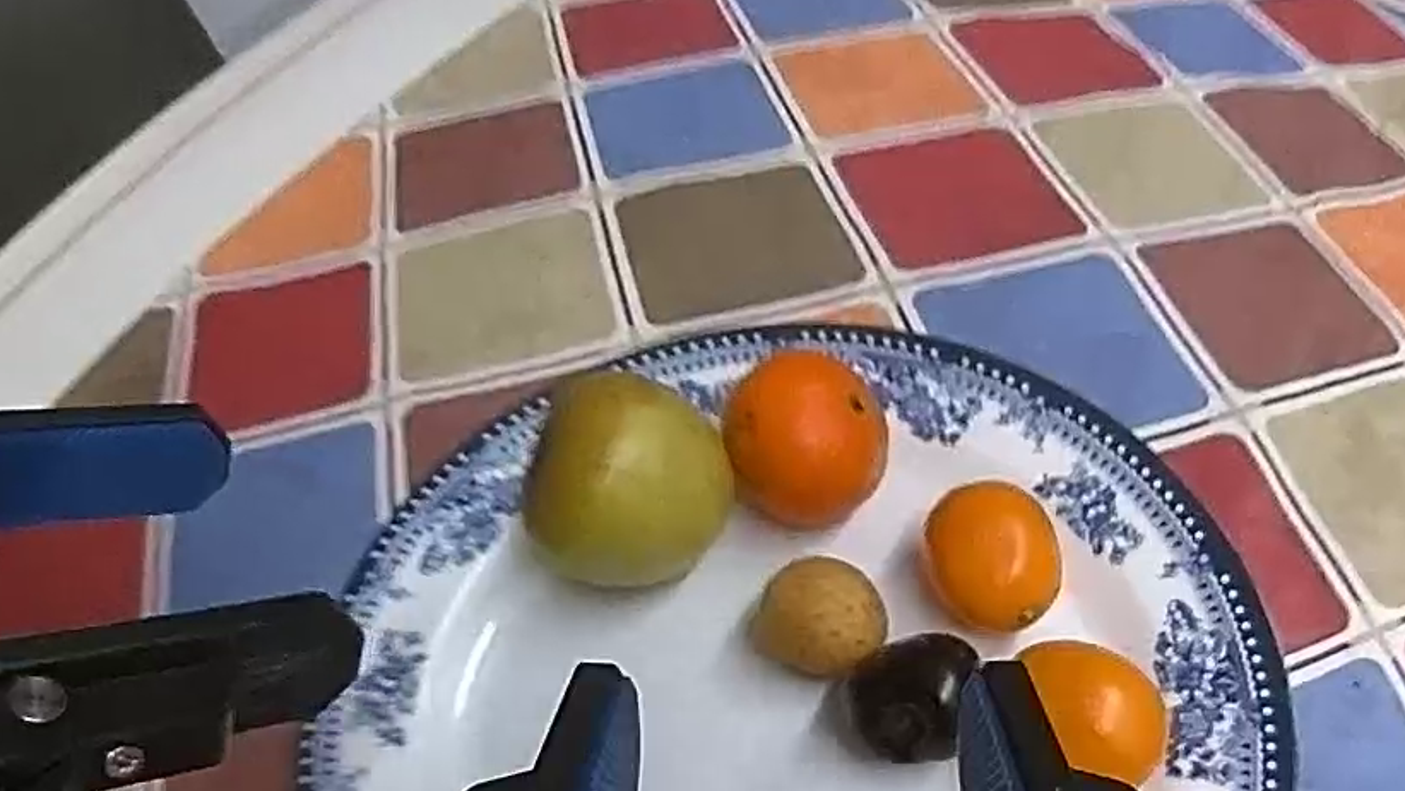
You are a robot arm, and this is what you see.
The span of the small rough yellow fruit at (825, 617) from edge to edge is 2.7 cm.
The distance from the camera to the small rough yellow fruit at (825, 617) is 21.7 cm.
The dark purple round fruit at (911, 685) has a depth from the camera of 20.4 cm.
